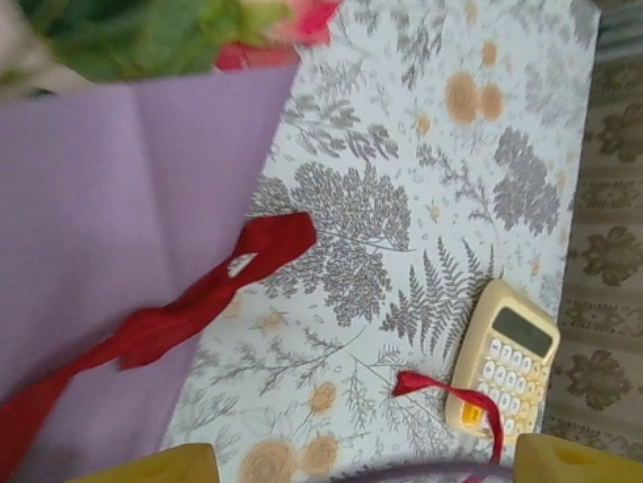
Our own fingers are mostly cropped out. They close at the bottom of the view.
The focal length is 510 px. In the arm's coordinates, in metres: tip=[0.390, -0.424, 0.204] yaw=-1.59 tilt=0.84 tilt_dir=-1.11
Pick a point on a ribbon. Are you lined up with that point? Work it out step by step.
Ribbon: pixel (164, 328)
Spot straight below the gripper: (89, 337)
Gap right in the picture ≈ 0.029 m
Gap up in the picture ≈ 0.000 m
Picture right, in the arm's axes = (cos(yaw), sin(yaw)) = (cos(-1.59), sin(-1.59)) = (-0.019, -1.000)
Picture up, in the arm's axes = (-sin(yaw), cos(yaw)) = (1.000, -0.019)
Move = gap right · picture right + gap up · picture up = 0.029 · (-0.019, -1.000) + 0.000 · (1.000, -0.019) = (-0.001, -0.029) m
New position = tip + move = (0.390, -0.424) + (-0.001, -0.029) = (0.389, -0.453) m
Distance to move = √((-0.001)² + (-0.029)²) = 0.029 m
Lined up (within 0.02 m)? 0.029 ≥ 0.02, so no
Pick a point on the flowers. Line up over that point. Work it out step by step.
Flowers: pixel (151, 13)
Spot straight below the gripper: (89, 337)
Gap right in the picture ≈ 0.034 m
Gap up in the picture ≈ 0.135 m
Picture right, in the arm's axes = (cos(yaw), sin(yaw)) = (cos(-1.59), sin(-1.59)) = (-0.019, -1.000)
Picture up, in the arm's axes = (-sin(yaw), cos(yaw)) = (1.000, -0.019)
Move = gap right · picture right + gap up · picture up = 0.034 · (-0.019, -1.000) + 0.135 · (1.000, -0.019) = (0.134, -0.037) m
New position = tip + move = (0.390, -0.424) + (0.134, -0.037) = (0.524, -0.461) m
Distance to move = √(0.134² + (-0.037)²) = 0.139 m
Lined up to begin with (within 0.02 m)? 0.139 ≥ 0.02, so no
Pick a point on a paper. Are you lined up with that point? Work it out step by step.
Paper: pixel (59, 210)
Spot straight below the gripper: (89, 337)
Gap right in the picture ≈ -0.009 m
Gap up in the picture ≈ 0.051 m
Picture right, in the arm's axes = (cos(yaw), sin(yaw)) = (cos(-1.59), sin(-1.59)) = (-0.019, -1.000)
Picture up, in the arm's axes = (-sin(yaw), cos(yaw)) = (1.000, -0.019)
Move = gap right · picture right + gap up · picture up = -0.009 · (-0.019, -1.000) + 0.051 · (1.000, -0.019) = (0.051, 0.008) m
New position = tip + move = (0.390, -0.424) + (0.051, 0.008) = (0.441, -0.416) m
Distance to move = √(0.051² + 0.008²) = 0.052 m
Lined up (within 0.02 m)? 0.052 ≥ 0.02, so no
